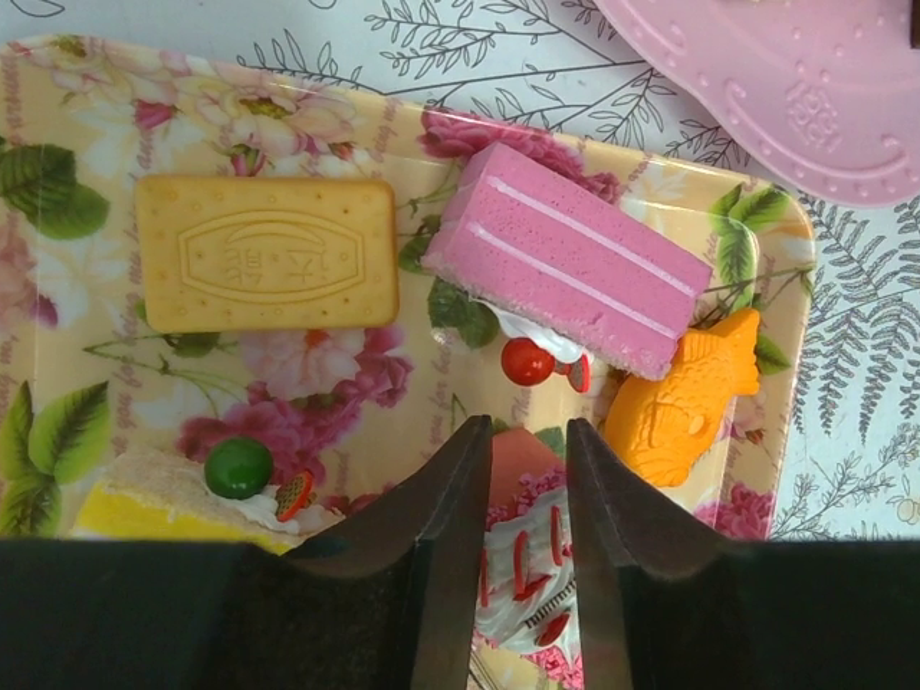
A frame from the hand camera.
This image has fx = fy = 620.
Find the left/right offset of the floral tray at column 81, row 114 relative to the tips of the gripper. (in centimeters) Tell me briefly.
It comes to 9.9 centimeters left.

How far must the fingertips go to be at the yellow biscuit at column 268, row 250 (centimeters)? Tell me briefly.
Something like 7.4 centimeters.

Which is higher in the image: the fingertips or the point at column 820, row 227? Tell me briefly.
The point at column 820, row 227 is higher in the image.

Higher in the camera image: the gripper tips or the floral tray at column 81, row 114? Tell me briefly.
In the camera image, the floral tray at column 81, row 114 appears higher than the gripper tips.

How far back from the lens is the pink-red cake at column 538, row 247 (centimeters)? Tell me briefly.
It's roughly 14.4 centimeters from the lens.

